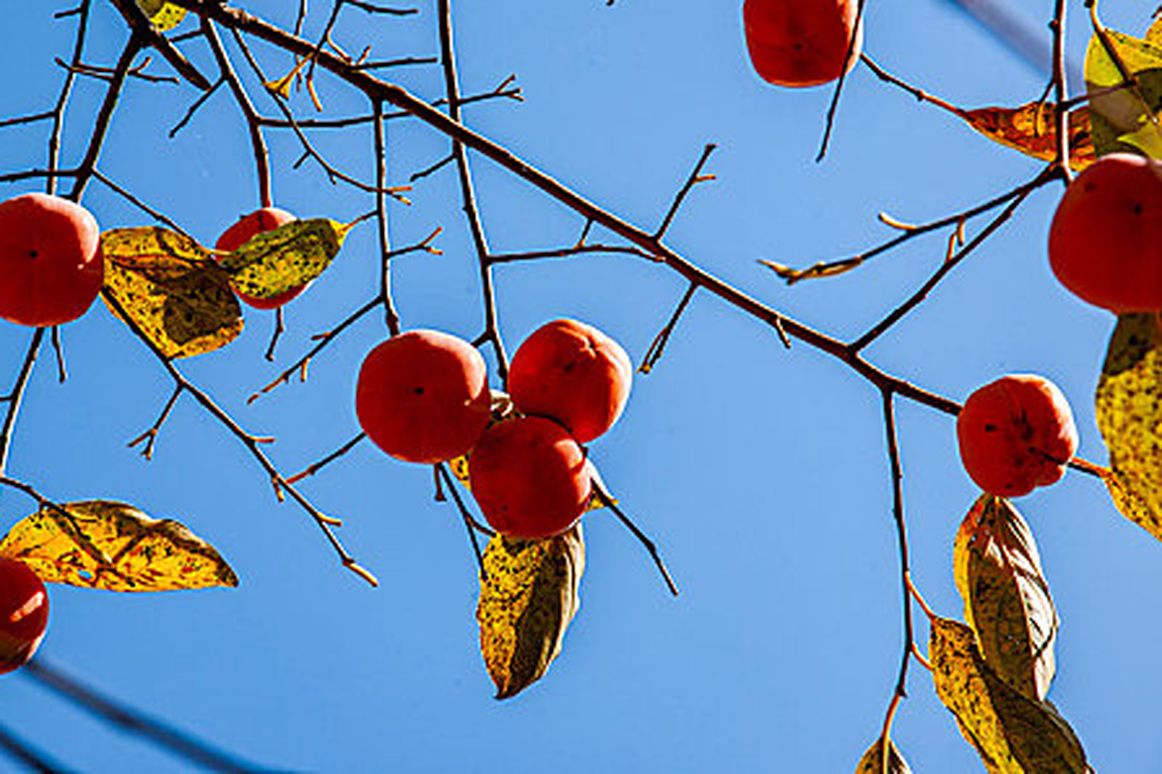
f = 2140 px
What's the straight distance from the ripe orange persimmon near (37, 261) over to the yellow leaf near (115, 549)? Roughly is fine. Tell me briefly.
About 7 inches apart.
90 inches — is the ripe orange persimmon near (37, 261) closer than that to the camera? Return a boolean.
true
Tell me the distance from the viewpoint to the cluster of persimmon near (516, 445). Roughly is fine. Tell me briefly.
About 41 inches from the camera.
